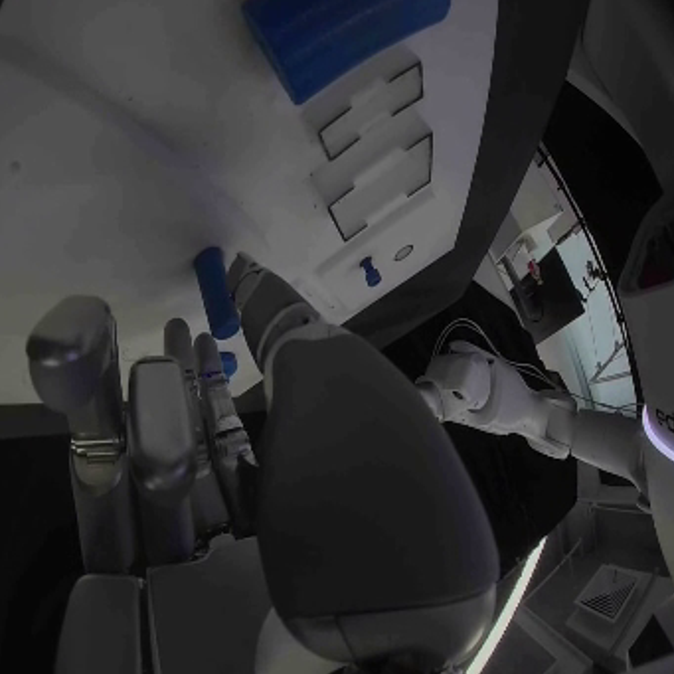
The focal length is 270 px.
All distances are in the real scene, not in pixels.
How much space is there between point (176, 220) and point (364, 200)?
102 millimetres

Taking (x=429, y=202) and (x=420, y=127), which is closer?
(x=420, y=127)

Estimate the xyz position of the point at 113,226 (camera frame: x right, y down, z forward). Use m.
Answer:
(-0.086, -0.039, 0.078)

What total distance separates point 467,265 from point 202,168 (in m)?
0.479

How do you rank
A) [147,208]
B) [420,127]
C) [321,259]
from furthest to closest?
[321,259]
[420,127]
[147,208]

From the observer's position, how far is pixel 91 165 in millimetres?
57

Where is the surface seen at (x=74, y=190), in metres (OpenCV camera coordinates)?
(-0.086, -0.045, 0.057)

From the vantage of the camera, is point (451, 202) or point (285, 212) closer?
point (285, 212)

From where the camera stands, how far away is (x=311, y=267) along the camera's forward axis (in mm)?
212

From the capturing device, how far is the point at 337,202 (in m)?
0.138

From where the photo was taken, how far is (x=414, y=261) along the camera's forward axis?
30.8 centimetres

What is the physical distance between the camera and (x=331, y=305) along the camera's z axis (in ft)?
0.952

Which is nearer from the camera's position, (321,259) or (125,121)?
(125,121)

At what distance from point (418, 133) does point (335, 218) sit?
0.061 metres

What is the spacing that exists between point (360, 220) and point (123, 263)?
0.439 ft

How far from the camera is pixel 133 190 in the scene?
7.5 centimetres

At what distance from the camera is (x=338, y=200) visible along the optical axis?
0.451 ft

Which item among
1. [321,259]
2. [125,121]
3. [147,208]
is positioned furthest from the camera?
[321,259]

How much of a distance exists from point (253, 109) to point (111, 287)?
0.307 feet

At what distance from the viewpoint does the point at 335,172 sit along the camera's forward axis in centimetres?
12.9

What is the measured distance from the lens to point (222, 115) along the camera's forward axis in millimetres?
86

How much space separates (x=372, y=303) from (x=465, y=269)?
24.1 cm

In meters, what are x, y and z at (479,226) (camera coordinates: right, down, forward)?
(0.193, -0.120, 0.330)
